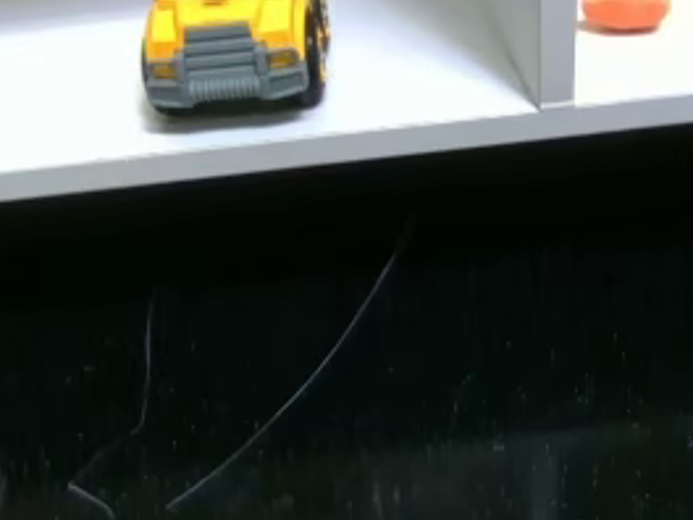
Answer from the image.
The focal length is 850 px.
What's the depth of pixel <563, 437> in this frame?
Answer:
293 mm.
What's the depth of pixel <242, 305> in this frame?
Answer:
372 mm.
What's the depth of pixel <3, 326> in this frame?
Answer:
378 mm.
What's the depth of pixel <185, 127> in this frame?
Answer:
312 mm.
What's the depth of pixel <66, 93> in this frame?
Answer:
344 mm.
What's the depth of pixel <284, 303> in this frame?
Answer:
371 mm.
